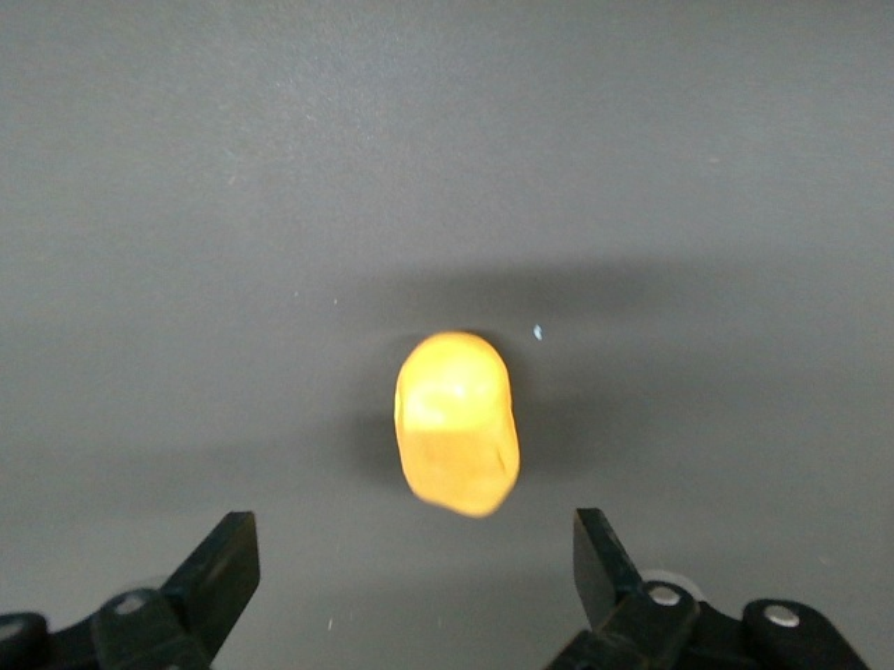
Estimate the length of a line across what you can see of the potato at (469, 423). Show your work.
Real span ~ 5.8 cm
Endpoints: (395, 434), (514, 417)
Span in pixels = sqrt((514 - 395)**2 + (434 - 417)**2) = 120 px
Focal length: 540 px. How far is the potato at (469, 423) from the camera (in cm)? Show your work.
Depth = focal length * real span / span in pixels = 540 * 5.8 / 120 = 26.1 cm
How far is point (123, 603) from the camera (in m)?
0.104
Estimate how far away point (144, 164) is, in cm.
25.9
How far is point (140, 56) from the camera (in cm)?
24.7
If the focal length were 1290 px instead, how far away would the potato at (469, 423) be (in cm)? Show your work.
Depth = focal length * real span / span in pixels = 1290 * 5.8 / 120 = 62.4 cm
